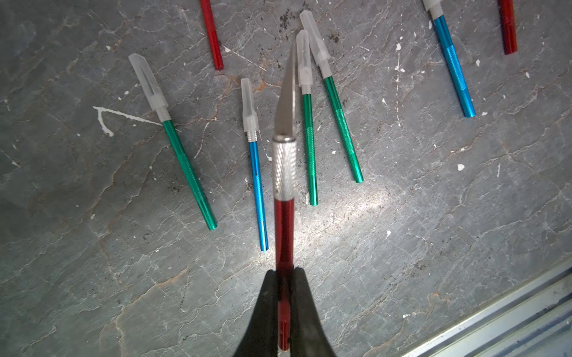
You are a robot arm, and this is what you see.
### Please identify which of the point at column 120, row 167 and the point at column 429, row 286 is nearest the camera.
the point at column 120, row 167

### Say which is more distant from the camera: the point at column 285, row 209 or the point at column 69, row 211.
the point at column 69, row 211

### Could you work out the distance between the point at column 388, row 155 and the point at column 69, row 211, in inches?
11.3 inches

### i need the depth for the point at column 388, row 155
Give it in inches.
7.7 inches

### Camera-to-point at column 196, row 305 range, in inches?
7.4 inches

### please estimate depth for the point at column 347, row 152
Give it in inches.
7.3 inches

